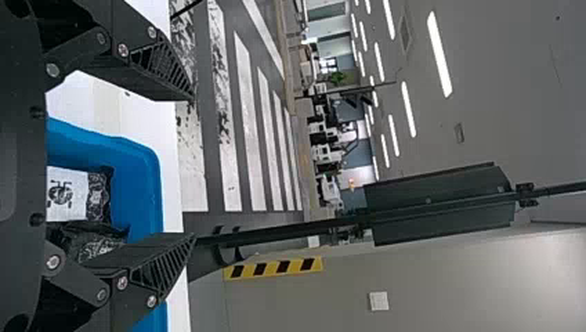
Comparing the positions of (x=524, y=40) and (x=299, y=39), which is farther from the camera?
(x=299, y=39)

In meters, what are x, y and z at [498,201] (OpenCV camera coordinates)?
(0.976, 0.177, 1.444)

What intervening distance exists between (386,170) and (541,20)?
413.3 centimetres

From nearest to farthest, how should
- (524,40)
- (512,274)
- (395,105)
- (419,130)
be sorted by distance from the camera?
(512,274), (524,40), (419,130), (395,105)

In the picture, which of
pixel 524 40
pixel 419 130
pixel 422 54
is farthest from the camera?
pixel 419 130

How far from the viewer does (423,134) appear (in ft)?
17.314

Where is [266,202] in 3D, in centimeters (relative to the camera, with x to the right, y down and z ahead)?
(-39.7, 48.5, 385.1)

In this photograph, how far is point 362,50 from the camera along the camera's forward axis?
247.54 inches

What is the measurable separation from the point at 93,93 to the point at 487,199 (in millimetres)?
1629

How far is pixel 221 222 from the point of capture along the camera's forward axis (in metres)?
2.524

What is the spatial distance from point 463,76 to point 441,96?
73.0 cm

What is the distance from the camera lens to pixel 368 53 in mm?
6238

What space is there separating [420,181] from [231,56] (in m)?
2.729

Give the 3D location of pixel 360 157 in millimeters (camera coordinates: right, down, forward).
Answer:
(1356, -168, 6480)

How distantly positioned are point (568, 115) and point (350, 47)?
4912 mm

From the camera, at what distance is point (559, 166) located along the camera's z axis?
2.294 meters

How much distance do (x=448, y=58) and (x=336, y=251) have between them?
306.6 cm

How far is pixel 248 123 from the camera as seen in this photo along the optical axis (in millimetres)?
3699

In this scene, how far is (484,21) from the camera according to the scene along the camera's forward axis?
3.013 m

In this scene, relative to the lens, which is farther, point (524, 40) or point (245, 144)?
point (245, 144)

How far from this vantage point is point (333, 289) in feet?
7.186

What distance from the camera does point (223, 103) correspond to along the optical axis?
2.996 meters

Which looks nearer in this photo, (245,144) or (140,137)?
(140,137)
